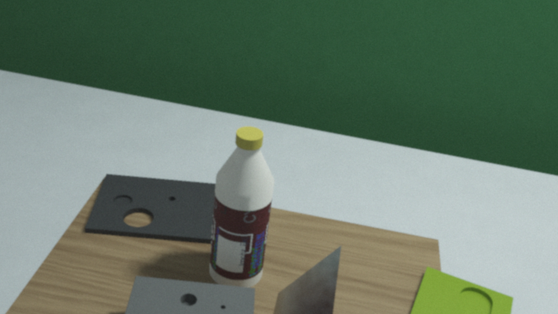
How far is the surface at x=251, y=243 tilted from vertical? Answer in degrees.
0

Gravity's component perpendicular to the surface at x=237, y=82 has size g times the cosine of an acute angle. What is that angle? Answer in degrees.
90

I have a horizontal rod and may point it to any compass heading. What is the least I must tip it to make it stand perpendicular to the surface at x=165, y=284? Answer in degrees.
90

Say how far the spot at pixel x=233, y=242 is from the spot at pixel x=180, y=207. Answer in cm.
17

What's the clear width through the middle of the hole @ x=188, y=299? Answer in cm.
2

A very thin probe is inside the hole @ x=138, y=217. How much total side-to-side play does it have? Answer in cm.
4

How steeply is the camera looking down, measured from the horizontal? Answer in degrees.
32

